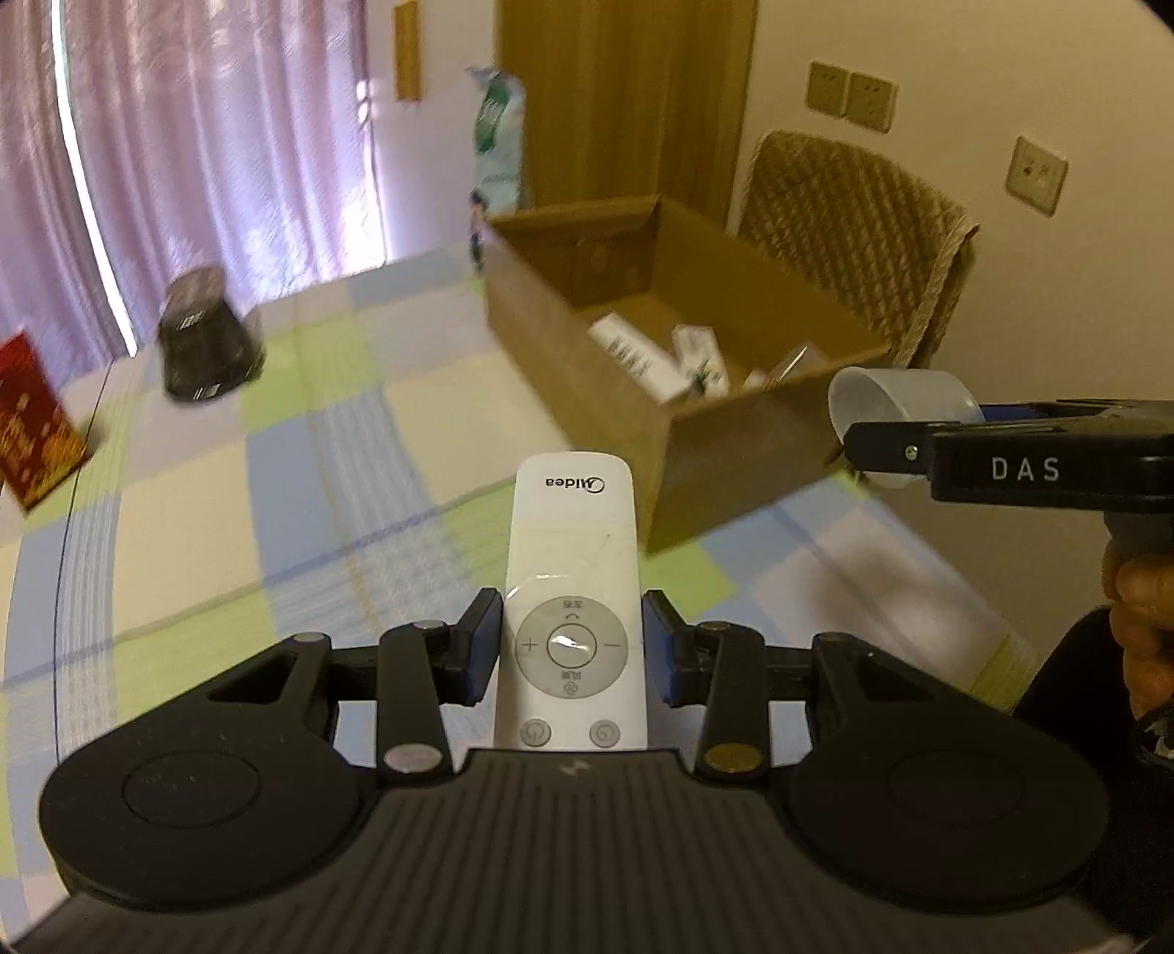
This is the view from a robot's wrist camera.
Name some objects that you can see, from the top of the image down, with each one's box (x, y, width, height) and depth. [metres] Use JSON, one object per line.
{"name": "wall socket", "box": [806, 62, 44, 55], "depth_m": 0.669}
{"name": "wall socket", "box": [846, 73, 51, 60], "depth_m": 0.621}
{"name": "chair with beige cover", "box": [738, 131, 240, 236], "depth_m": 0.661}
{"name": "brown cardboard box", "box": [485, 197, 403, 354], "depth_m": 0.327}
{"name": "small white box", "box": [589, 313, 102, 91], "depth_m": 0.396}
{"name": "small white box", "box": [672, 325, 57, 73], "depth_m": 0.500}

